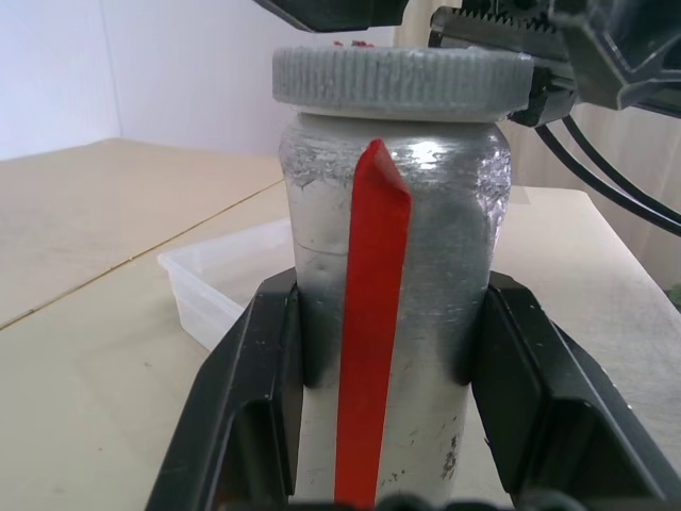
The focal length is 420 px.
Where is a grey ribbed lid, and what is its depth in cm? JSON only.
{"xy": [410, 84], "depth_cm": 6.2}
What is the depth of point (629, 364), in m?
0.229
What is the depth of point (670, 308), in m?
0.292
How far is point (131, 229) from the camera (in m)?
0.376
